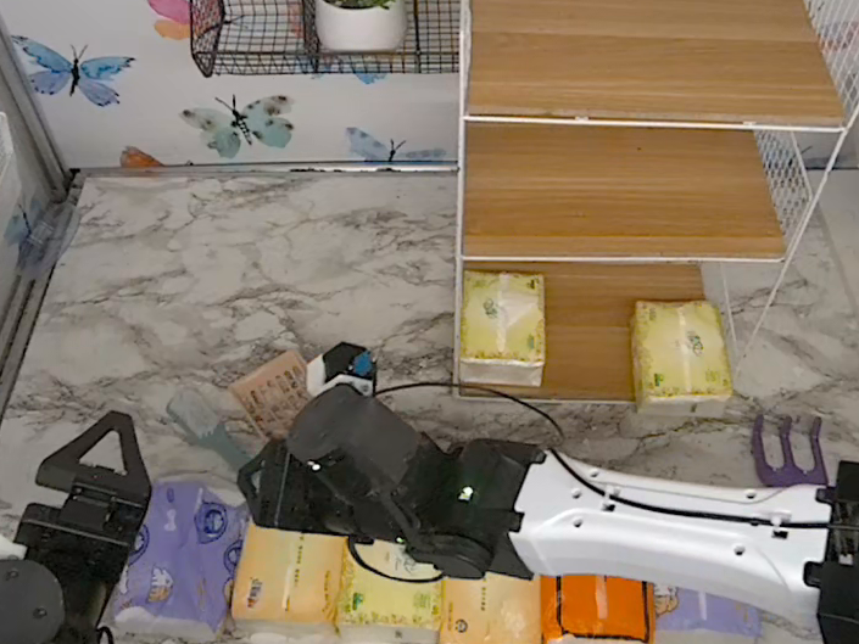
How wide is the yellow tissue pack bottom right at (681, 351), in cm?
10.6
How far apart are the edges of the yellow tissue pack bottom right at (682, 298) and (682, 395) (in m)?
0.110
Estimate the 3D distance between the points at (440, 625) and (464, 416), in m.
0.244
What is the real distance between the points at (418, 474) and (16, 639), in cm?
25.5
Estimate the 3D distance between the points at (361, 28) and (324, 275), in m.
0.328
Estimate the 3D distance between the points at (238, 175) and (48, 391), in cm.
37.8
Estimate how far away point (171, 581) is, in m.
0.851
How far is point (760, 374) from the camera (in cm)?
104.1
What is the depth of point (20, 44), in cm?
110.9
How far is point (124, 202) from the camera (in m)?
1.206
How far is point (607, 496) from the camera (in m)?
0.541
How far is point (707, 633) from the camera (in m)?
0.805
